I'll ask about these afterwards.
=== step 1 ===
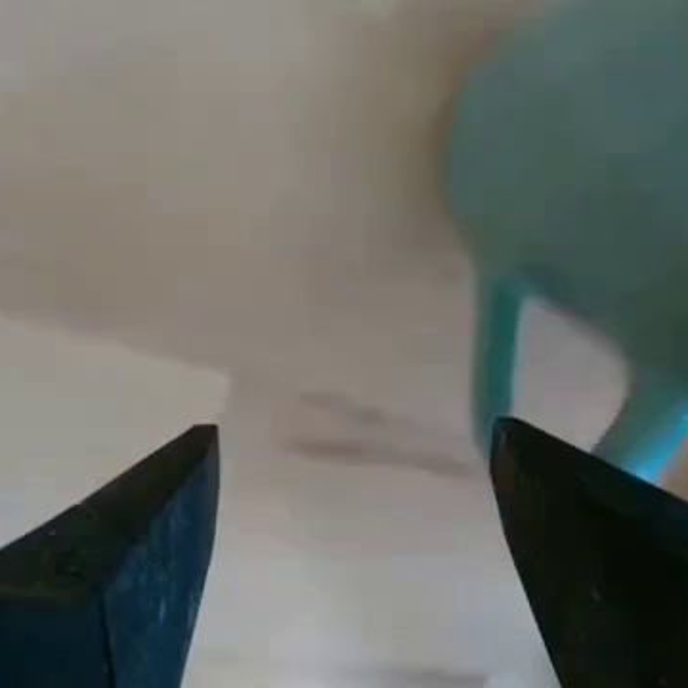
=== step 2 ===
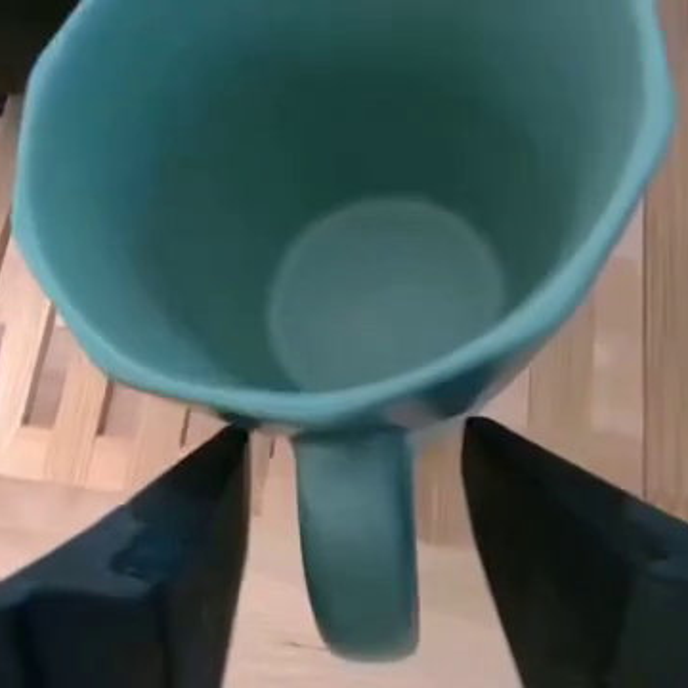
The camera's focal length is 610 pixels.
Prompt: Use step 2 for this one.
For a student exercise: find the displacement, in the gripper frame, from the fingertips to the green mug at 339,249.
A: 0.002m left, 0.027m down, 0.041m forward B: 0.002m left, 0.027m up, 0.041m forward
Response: B

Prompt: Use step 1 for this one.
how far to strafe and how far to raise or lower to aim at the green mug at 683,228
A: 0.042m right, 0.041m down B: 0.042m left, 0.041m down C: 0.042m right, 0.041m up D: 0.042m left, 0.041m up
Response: C

